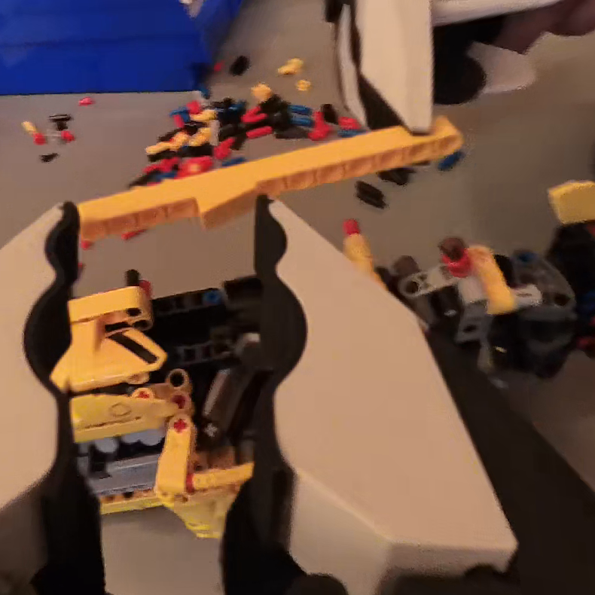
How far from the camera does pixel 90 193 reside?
396mm

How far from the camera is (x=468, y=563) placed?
0.229ft

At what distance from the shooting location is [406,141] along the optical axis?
0.164m

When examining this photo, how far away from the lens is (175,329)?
0.204 metres

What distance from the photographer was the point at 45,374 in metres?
0.086
